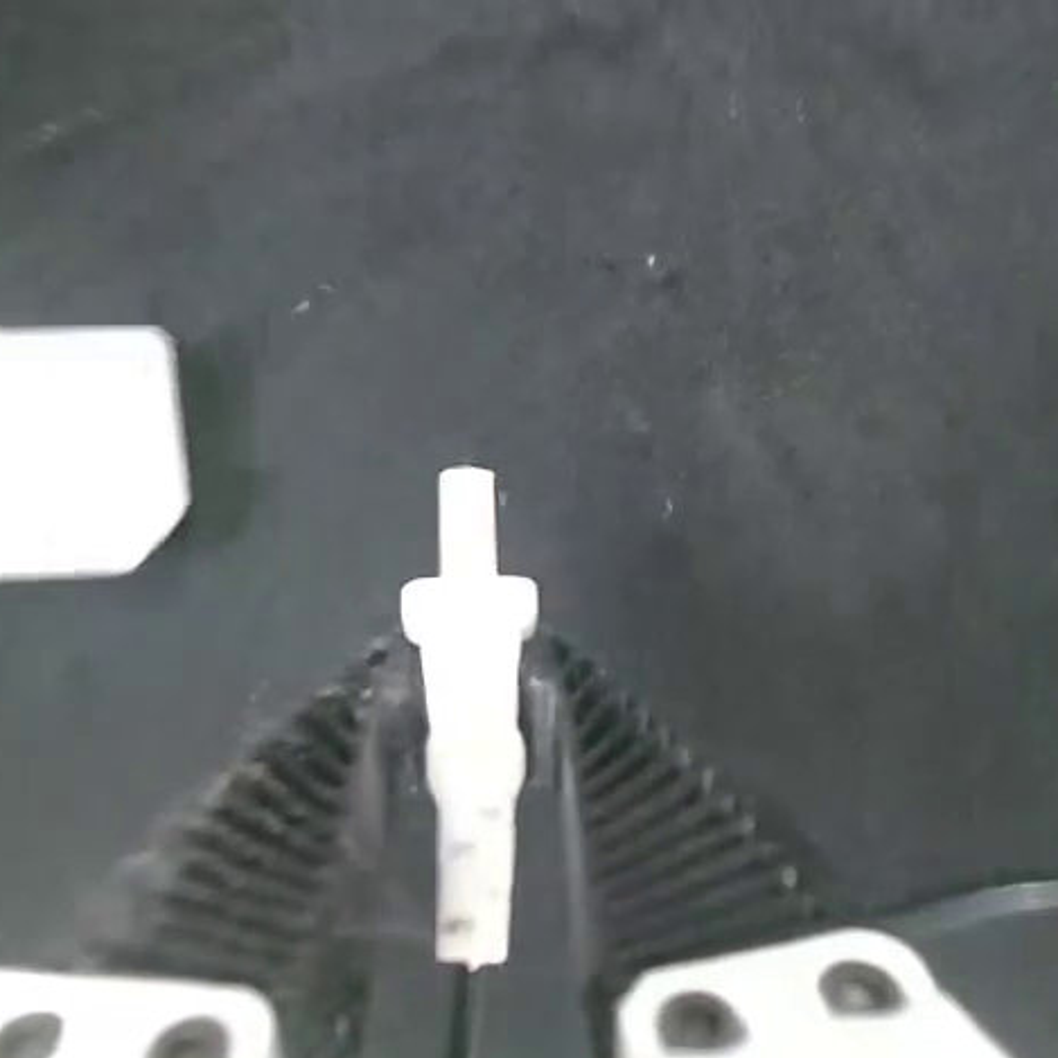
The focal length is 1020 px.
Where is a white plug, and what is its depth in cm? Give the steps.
Position in the image: (470, 619)
Endpoints: (470, 468), (470, 968)
Apparent size = 968 - 468 = 500 px
Real size: about 5.8 cm
Depth = focal length * real size / apparent size = 1020 * 5.8 / 500 = 11.8 cm
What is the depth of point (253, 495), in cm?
15.7
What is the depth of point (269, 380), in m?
0.15
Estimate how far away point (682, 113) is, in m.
0.14
